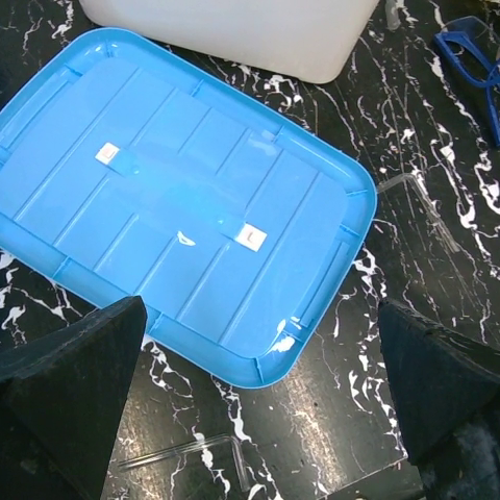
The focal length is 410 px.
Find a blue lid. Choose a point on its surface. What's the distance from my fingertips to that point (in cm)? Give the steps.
Where the fingertips would meet: pixel (258, 306), depth ≈ 14.9 cm
Blue lid: pixel (129, 176), depth ≈ 37.2 cm
Ahead = object depth - fingertip depth = 37.2 - 14.9 = 22.3 cm
Right of the fingertips ≈ -12.1 cm
Down from the fingertips ≈ -9.0 cm
Straight-line distance = √(ahead² + right² + down²) = √(22.3² + (-12.1)² + (-9.0)²) = 26.9 cm
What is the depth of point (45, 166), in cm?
36.4
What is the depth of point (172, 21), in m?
0.39
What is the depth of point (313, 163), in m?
0.40
